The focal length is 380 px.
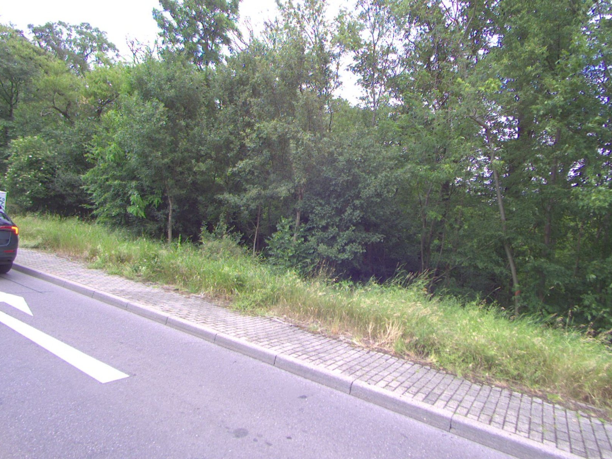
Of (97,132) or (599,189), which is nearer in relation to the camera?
(599,189)

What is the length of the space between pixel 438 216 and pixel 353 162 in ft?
10.6

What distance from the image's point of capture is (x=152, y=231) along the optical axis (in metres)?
15.9

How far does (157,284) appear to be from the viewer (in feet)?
26.2

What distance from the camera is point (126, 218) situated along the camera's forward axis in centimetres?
1733

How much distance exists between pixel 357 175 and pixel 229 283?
17.7ft

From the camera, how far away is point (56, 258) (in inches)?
396

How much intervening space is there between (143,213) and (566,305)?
585 inches

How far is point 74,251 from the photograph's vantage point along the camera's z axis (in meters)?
10.3

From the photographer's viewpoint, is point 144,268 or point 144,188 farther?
point 144,188

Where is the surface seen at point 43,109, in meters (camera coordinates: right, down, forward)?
(-15.81, -6.95, 23.72)

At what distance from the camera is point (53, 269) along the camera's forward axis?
849cm

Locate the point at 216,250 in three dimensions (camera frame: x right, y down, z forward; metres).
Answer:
(-2.96, 0.69, 12.70)

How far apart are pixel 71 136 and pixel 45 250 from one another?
1177cm

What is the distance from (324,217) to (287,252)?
59.9 inches

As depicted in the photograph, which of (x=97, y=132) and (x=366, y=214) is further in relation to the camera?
(x=97, y=132)

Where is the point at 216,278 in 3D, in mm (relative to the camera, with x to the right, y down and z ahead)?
(-1759, 935, 7531)

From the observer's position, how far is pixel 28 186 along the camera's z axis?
1917 cm

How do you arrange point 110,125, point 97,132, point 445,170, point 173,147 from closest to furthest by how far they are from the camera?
point 445,170 → point 173,147 → point 110,125 → point 97,132

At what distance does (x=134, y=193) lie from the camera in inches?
620

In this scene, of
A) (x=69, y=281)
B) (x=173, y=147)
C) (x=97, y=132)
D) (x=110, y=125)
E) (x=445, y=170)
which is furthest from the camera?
(x=97, y=132)

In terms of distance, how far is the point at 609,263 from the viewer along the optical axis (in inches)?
356

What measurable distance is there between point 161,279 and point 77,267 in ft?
8.08
